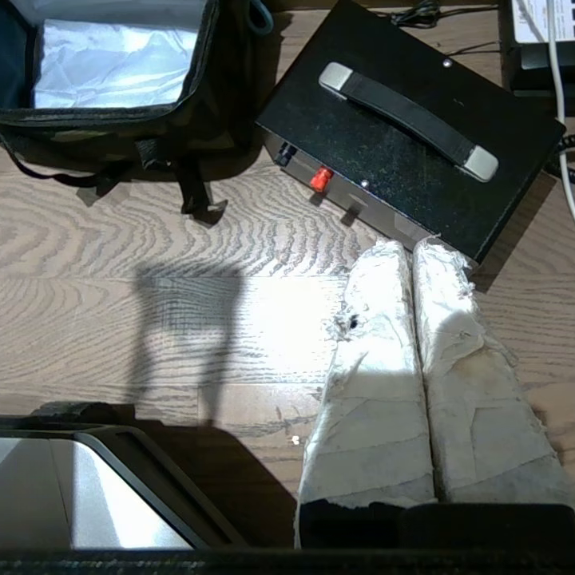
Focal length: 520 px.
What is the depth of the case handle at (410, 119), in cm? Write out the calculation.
Actual span ≈ 19.9 cm
Edges: (325, 68), (495, 170)
Span in the image = sqrt((495 - 325)^2 + (170 - 68)^2) = 198 px
Depth = focal length * actual span / span in the image = 520 * 19.9 / 198 = 52.3 cm
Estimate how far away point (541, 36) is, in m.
0.616
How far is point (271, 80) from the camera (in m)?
0.677
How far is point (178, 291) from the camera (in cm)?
64.6
